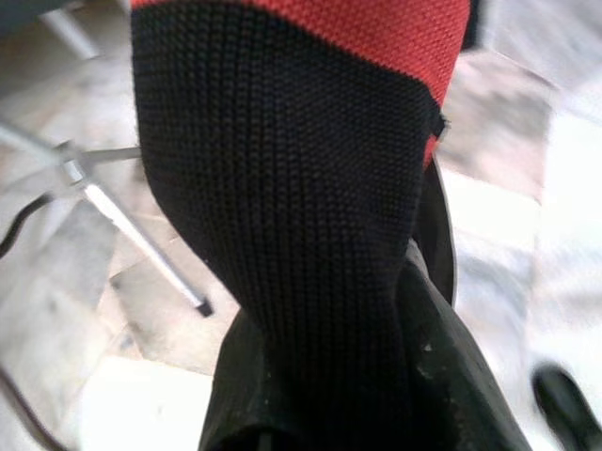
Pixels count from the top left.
Measured in 3D, the distance from the surface at (88,267) to the surface at (468,350) is 100 centimeters.
The depth of the surface at (384,195) is 6 centimeters.
Of the surface at (542,336) and the surface at (65,363), the camera is farther from the surface at (65,363).
For the surface at (503,48) versus the surface at (288,134), the deeper object is the surface at (503,48).
Between the surface at (468,350) and the surface at (88,267), the one more in the foreground is the surface at (468,350).
Measured in 3D, the distance from the surface at (288,134) to the surface at (503,48) is 108 centimeters.
